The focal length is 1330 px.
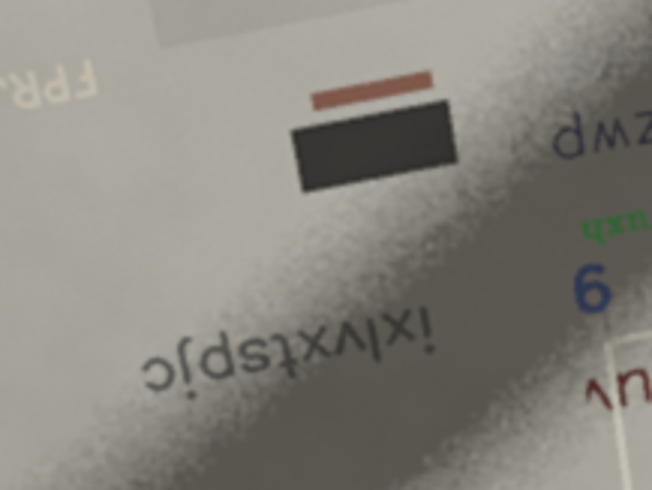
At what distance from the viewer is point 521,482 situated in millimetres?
276

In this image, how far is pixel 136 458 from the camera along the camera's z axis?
268mm

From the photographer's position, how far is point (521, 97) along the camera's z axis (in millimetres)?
249

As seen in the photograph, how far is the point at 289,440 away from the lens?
26.9 centimetres

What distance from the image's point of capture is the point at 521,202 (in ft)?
0.841
